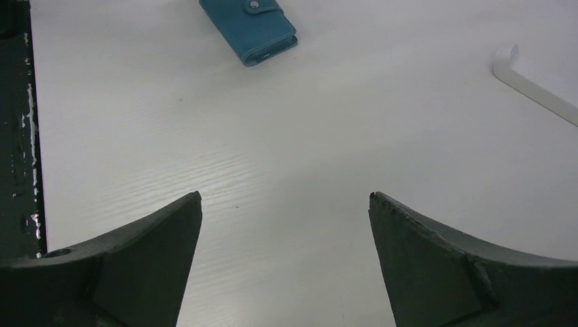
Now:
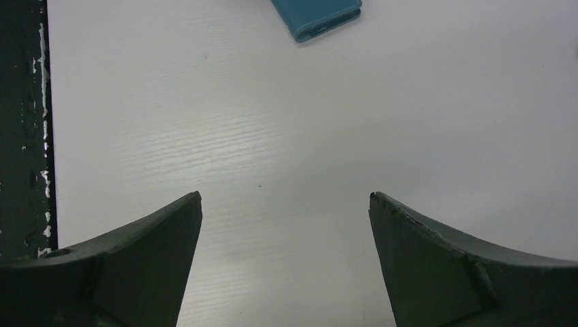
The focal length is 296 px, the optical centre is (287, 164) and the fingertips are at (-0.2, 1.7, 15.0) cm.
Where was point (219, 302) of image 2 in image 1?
[209, 320]
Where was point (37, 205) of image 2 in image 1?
[28, 247]
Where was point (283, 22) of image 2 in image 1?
[231, 49]
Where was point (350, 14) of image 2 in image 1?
[288, 41]
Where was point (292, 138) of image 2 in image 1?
[262, 161]
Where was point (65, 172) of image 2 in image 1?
[55, 211]
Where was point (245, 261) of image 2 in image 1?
[231, 280]
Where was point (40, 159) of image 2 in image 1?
[30, 204]
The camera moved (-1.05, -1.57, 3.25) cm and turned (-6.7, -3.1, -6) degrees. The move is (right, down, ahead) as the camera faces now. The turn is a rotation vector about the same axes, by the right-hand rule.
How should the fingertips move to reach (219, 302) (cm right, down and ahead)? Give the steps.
Match in image 1: (209, 320)
Lens distortion: small
Without the rotation = (209, 320) rotated by (6.7, 3.1, 6) degrees = (216, 269)
Disparity in y = 269 − 302 = -33 px
Pixels from centre = 269 − 164 = 105 px
Depth = (focal length × move down − pixels from centre × move ahead) ÷ disparity = (296 × (-1.57) − 105 × 3.25) ÷ (-33) = (-464.72 − 341.25) ÷ (-33) = -805.97 ÷ (-33) = 24.4 cm
Right of the camera ≈ -5.7 cm
Down from the camera ≈ 11.5 cm
Offset = (right, down, depth) − fingertips = (-5.7, 11.5, 24.4) − (-0.2, 1.7, 15.0) = (-5.5, 9.8, 9.4) cm
Would closing now pinch that exact spot? no
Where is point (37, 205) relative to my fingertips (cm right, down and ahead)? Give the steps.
Match in image 1: (28, 247)
Lens distortion: small
Without the rotation = (28, 247) rotated by (6.7, 3.1, 6) degrees = (55, 183)
Disparity in y = 183 − 205 = -22 px
Pixels from centre = 183 − 164 = 19 px
Depth = (focal length × move down − pixels from centre × move ahead) ÷ disparity = (296 × (-1.57) − 19 × 3.25) ÷ (-22) = (-464.72 − 61.75) ÷ (-22) = -526.47 ÷ (-22) = 23.9 cm
Right of the camera ≈ -20.4 cm
Down from the camera ≈ 3.4 cm
Offset = (right, down, depth) − fingertips = (-20.4, 3.4, 23.9) − (-0.2, 1.7, 15.0) = (-20.2, 1.7, 8.9) cm
Would closing now pinch that exact spot? no
